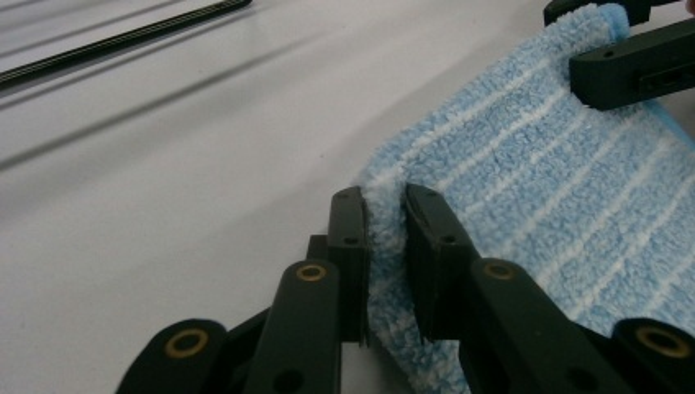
- Can the camera see the towel right now?
- Yes.
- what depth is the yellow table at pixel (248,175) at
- I can't answer that: there isn't a yellow table in the photo.
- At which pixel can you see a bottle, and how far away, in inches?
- I can't find the bottle in this picture.
- The spot at pixel (127,197) — depth?
- Seen from the camera, the spot at pixel (127,197) lies at a depth of 4.1 inches.
- The spot at pixel (422,278) and the spot at pixel (243,309): distance?
- Between the spot at pixel (422,278) and the spot at pixel (243,309), the distance is 2.0 inches.
